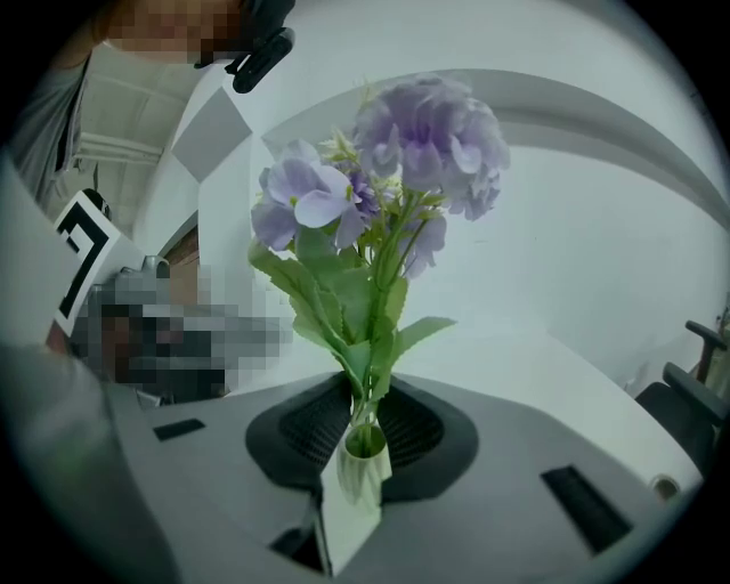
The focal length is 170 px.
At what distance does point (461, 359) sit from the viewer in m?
0.496

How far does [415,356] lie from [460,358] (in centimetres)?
14.7

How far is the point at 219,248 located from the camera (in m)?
0.512

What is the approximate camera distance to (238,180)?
0.443 m

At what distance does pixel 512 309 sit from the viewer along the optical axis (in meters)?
0.446

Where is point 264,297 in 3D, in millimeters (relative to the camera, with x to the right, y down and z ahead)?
(-322, 24, 499)

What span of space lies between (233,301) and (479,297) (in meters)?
0.818

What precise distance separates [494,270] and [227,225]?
0.886 metres

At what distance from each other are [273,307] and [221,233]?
0.340 m

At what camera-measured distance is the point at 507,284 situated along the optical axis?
443 mm

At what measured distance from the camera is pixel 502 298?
452 millimetres

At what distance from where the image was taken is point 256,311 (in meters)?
0.498

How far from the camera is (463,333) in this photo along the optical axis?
1.640ft

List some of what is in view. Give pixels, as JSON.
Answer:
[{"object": "small white ribbed vase", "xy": [358, 472]}]

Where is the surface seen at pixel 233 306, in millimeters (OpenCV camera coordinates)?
(-470, 59, 522)
